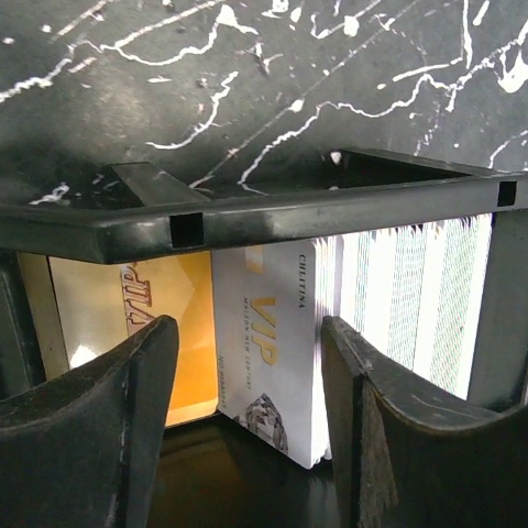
Distance from the fingertips to the black tray at (244, 215): 5 cm.
Measured from the camera, the white VIP card at (271, 331) is 16 cm away.
